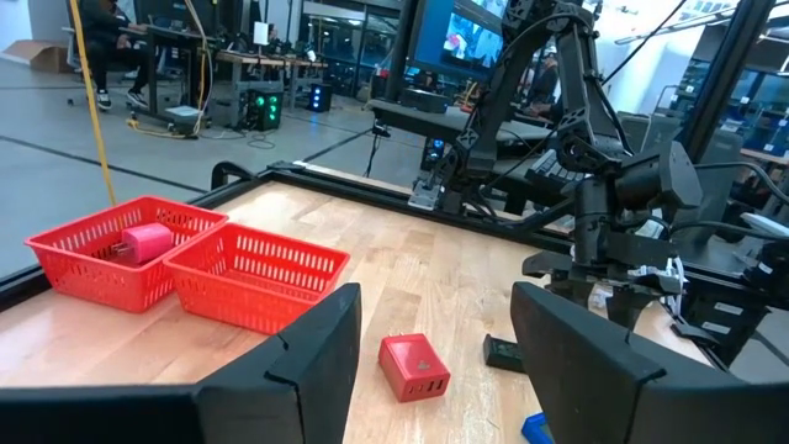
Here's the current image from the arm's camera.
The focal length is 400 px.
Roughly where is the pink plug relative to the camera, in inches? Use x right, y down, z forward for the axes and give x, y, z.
(-11.0, 0.5, 17.3)
